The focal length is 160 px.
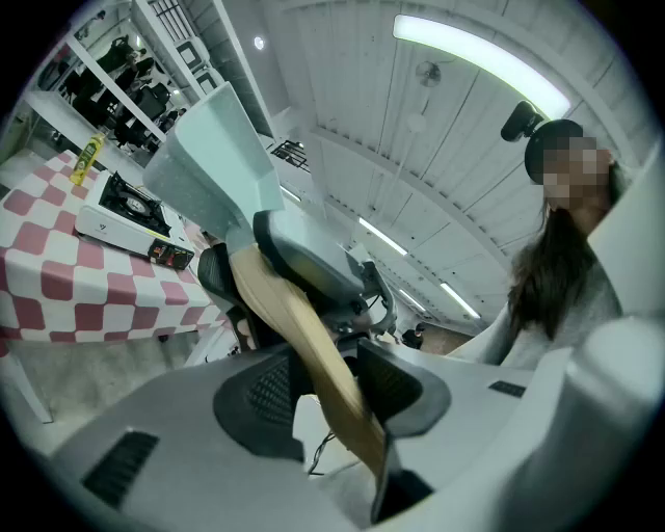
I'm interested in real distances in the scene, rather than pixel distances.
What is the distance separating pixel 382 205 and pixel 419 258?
158.0 centimetres

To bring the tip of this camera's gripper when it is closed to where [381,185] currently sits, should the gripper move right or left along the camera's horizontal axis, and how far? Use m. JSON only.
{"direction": "right", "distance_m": 0.832}

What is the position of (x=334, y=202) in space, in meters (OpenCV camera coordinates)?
(0.057, -1.710, 3.977)

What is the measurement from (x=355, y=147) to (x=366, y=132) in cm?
28.7

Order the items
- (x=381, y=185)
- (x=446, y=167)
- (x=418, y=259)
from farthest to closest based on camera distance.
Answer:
(x=418, y=259) > (x=381, y=185) > (x=446, y=167)

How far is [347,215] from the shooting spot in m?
3.891

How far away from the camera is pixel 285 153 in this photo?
432.5 centimetres

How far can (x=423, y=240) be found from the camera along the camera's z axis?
281.7 centimetres

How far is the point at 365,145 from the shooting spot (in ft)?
6.341

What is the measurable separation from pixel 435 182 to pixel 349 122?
1418 millimetres

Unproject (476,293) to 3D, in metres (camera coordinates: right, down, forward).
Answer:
(3.139, 0.586, 2.685)

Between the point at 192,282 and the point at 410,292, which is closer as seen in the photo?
the point at 192,282

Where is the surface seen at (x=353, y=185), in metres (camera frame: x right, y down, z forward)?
(0.439, -1.634, 2.936)

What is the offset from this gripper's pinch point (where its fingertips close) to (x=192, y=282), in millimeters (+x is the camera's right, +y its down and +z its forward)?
(-430, -6, 275)

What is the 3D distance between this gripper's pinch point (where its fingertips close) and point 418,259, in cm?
395.3

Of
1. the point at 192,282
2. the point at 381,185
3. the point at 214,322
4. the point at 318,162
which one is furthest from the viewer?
the point at 318,162

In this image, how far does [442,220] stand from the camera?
2070 mm

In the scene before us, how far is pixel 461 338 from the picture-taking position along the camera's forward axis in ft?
12.111

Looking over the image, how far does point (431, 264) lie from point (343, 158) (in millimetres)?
2873

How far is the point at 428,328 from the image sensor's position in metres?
4.645

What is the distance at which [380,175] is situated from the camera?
2.216 metres

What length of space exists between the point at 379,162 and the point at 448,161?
2.951 feet

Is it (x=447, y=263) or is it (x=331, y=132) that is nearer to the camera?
(x=331, y=132)

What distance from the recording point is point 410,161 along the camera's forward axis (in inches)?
65.58

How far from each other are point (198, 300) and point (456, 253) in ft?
10.681

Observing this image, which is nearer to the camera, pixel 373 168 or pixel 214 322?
pixel 214 322

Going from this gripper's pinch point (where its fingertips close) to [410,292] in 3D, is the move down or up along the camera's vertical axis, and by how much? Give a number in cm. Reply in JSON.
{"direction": "down", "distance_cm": 78.1}
